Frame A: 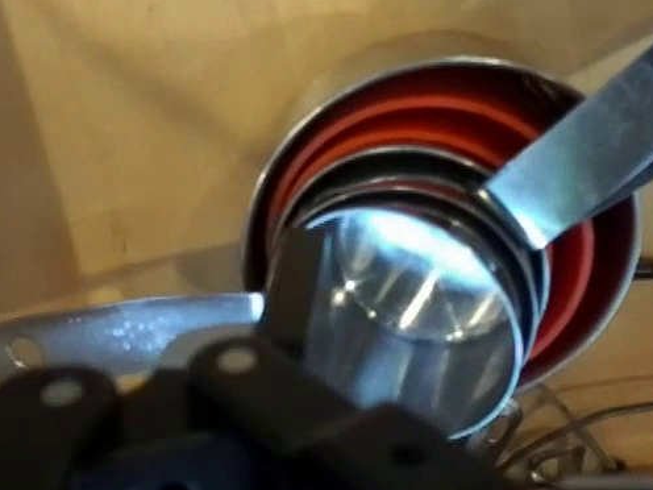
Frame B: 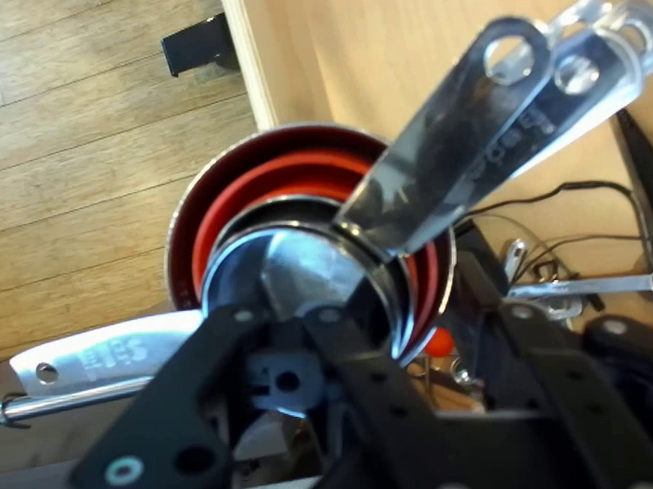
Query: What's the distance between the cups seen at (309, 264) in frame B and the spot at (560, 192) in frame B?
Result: 11.5 inches
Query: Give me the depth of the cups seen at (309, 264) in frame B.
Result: 5.9 inches
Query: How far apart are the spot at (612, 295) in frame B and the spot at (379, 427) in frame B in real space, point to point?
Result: 14.0 inches
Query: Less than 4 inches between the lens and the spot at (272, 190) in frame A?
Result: No
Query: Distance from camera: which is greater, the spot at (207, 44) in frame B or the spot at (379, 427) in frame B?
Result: The spot at (207, 44) in frame B
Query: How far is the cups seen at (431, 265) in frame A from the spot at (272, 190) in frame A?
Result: 1.7 inches
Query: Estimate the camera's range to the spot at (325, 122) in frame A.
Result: 7.9 inches
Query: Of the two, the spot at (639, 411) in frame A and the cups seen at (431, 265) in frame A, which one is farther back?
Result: The spot at (639, 411) in frame A
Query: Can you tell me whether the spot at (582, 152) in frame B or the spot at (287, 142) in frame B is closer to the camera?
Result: The spot at (287, 142) in frame B
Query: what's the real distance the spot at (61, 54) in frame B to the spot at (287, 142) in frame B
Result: 49.6 inches
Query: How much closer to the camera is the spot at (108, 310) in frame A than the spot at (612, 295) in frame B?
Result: 6.6 inches
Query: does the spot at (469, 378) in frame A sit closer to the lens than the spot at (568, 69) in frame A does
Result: Yes
